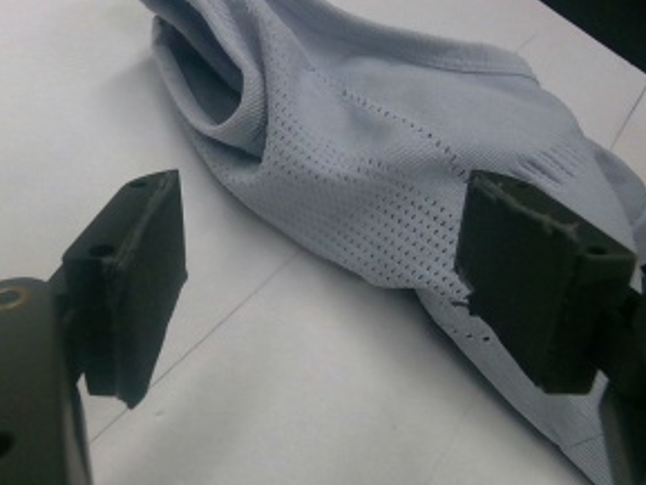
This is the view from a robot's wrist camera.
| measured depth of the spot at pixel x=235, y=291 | 0.19 m |
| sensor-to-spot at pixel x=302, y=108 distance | 0.19 m |
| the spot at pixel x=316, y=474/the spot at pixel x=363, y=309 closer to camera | the spot at pixel x=316, y=474 |
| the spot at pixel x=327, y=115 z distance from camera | 0.20 m |
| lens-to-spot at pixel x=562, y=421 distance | 0.19 m |
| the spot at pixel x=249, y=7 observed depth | 0.20 m |
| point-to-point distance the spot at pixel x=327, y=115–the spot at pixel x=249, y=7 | 0.05 m |
